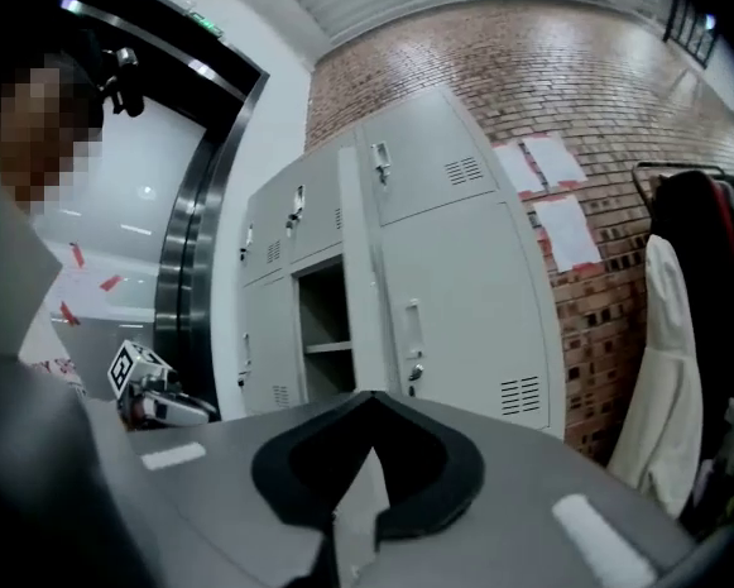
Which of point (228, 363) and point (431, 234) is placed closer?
point (431, 234)

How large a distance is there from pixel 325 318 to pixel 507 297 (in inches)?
19.74

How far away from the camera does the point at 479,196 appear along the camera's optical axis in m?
0.32

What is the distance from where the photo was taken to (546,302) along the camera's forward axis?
0.24 meters

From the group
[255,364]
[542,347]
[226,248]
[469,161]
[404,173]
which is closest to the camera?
[542,347]

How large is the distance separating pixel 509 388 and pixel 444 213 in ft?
1.15

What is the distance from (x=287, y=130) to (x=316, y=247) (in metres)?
1.45

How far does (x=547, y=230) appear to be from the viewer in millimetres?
576

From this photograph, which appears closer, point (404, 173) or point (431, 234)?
point (431, 234)

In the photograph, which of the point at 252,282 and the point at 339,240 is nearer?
the point at 339,240

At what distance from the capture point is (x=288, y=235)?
57.7 cm

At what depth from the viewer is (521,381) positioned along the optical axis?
9.61 inches

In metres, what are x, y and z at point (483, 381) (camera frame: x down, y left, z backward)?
(0.149, -0.197, -0.275)

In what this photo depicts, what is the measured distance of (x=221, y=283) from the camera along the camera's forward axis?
658 millimetres

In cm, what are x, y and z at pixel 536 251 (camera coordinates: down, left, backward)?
(-7.8, -29.6, -26.2)

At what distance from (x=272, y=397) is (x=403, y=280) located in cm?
52.8

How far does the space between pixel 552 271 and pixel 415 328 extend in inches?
26.89

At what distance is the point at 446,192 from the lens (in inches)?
14.06

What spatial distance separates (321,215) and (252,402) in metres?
0.67

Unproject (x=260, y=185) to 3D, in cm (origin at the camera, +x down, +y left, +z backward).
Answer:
(-59.8, 59.0, -91.2)

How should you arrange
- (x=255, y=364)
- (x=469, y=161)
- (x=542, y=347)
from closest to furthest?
(x=542, y=347)
(x=469, y=161)
(x=255, y=364)

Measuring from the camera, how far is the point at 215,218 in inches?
25.66

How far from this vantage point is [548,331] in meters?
0.23
